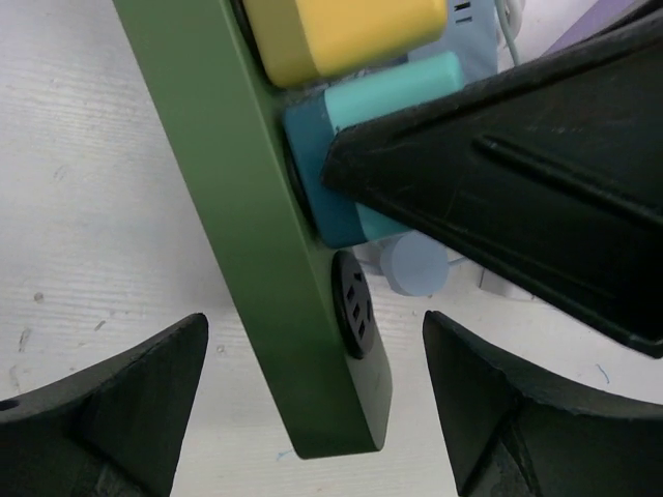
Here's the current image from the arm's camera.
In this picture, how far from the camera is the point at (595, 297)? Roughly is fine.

about 83 millimetres

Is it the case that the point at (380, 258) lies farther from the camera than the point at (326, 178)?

yes

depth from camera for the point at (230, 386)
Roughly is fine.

about 232 millimetres

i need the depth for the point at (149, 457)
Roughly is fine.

about 102 millimetres

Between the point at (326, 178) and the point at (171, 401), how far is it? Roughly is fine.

about 79 millimetres

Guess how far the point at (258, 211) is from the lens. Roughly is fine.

about 105 millimetres

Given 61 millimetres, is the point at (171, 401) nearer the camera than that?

no

